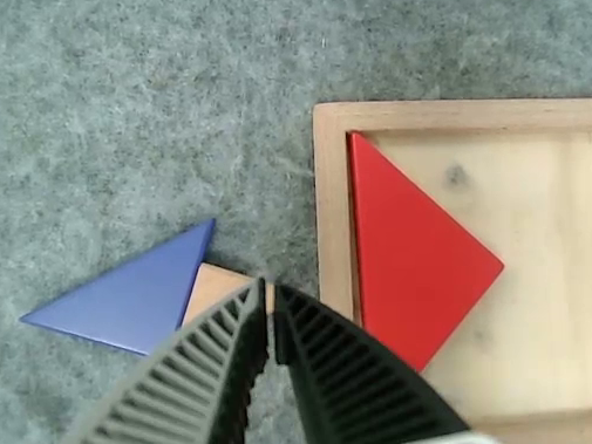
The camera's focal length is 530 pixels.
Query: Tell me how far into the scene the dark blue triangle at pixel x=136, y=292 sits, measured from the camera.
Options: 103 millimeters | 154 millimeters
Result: 154 millimeters
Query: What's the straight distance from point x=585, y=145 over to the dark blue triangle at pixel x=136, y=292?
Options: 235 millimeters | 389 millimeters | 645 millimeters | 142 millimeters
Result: 142 millimeters
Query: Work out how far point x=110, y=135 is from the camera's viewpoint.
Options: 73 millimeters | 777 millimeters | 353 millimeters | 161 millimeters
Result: 161 millimeters
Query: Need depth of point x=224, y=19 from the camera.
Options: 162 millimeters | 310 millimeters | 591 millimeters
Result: 162 millimeters
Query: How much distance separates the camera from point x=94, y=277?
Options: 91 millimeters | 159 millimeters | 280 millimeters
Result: 159 millimeters
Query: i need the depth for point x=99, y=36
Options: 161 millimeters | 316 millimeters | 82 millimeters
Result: 161 millimeters
